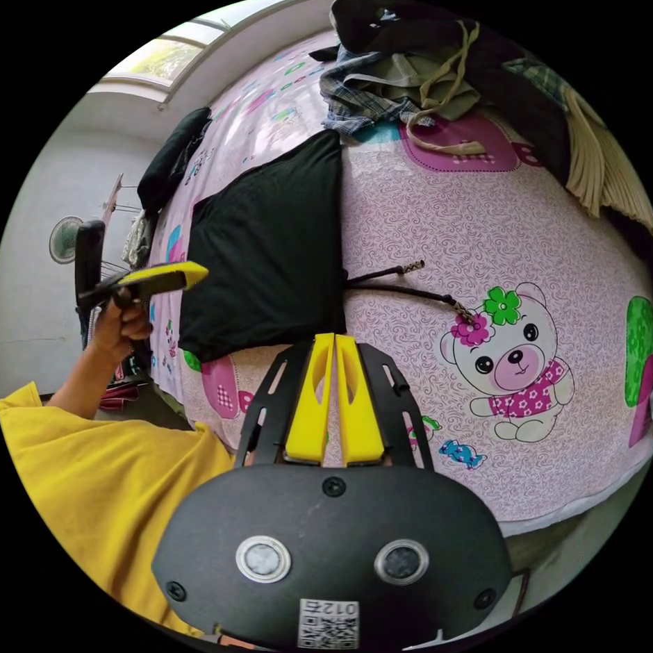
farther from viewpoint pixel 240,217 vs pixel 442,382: pixel 240,217
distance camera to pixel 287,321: 0.195 m
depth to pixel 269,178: 0.206 m
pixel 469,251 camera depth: 0.128 m
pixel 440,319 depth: 0.141 m
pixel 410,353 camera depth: 0.152 m
